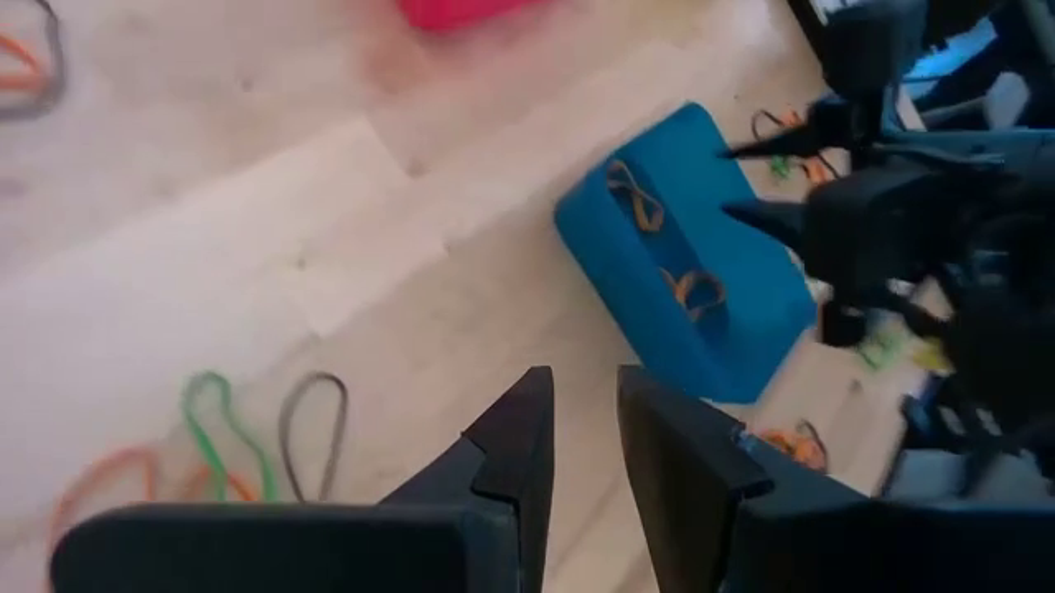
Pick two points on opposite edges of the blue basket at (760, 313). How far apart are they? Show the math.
Physical size ≈ 20.1 cm
Edge pixels: (619, 150), (768, 381)
Size in pixels = √((768 − 619)² + (381 − 150)²) = 275 px
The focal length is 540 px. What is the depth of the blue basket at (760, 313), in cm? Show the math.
Depth = focal length × physical size ÷ size in pixels = 540 × 20.1 ÷ 275 = 39.5 cm
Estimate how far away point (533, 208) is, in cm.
36.3
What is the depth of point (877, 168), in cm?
26.3
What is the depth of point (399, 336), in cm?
30.0
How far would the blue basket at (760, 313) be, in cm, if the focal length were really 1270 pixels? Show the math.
Depth = focal length × physical size ÷ size in pixels = 1270 × 20.1 ÷ 275 = 92.8 cm
